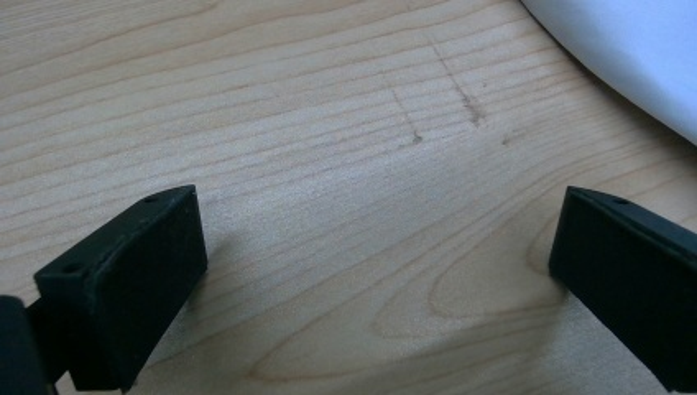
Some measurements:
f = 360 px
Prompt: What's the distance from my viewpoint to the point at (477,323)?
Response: 9.0 cm

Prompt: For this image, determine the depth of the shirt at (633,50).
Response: 10.8 cm

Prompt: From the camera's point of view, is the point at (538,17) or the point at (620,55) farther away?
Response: The point at (538,17)

